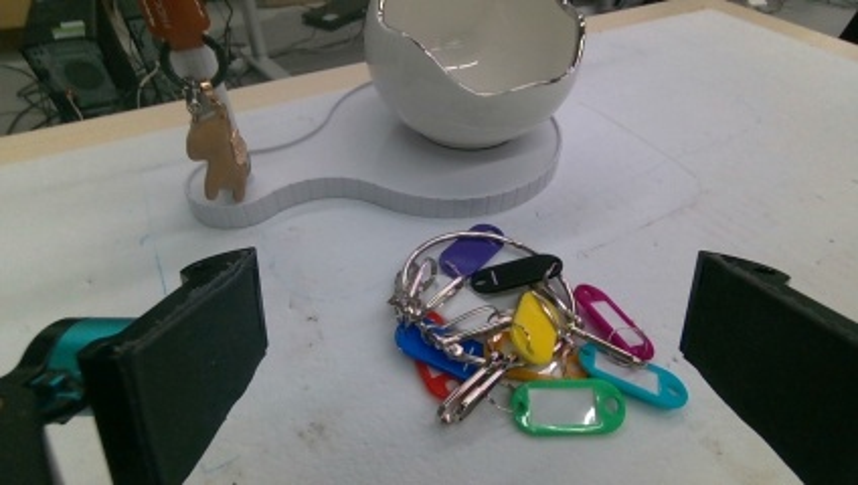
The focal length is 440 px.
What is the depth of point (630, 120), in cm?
35.3
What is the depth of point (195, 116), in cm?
20.4
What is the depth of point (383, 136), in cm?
30.0
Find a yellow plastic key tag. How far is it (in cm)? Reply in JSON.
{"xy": [535, 330], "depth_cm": 19.4}
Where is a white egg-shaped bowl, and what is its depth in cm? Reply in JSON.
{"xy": [472, 59], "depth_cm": 32.5}
